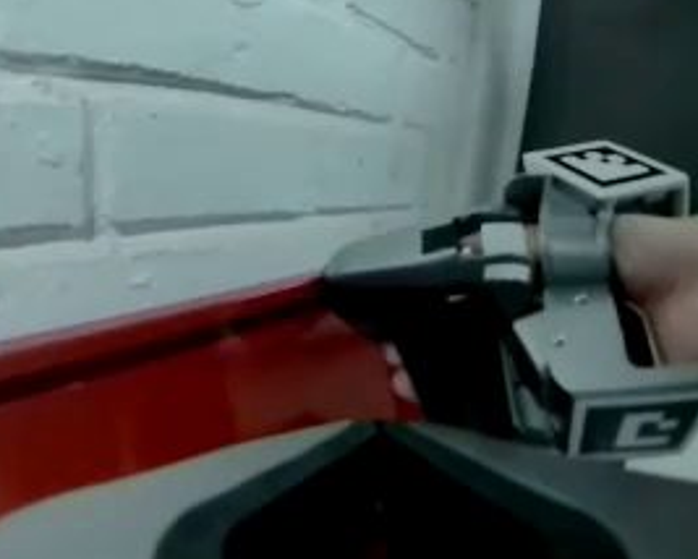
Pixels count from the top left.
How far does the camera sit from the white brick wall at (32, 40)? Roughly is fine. 10 cm, roughly.
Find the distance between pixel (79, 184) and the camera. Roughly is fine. 13 cm.
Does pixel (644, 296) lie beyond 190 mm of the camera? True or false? false
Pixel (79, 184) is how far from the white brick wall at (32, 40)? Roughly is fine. The distance is about 6 cm.
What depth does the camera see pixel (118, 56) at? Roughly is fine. Around 13 cm.
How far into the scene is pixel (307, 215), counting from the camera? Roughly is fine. Approximately 23 cm.
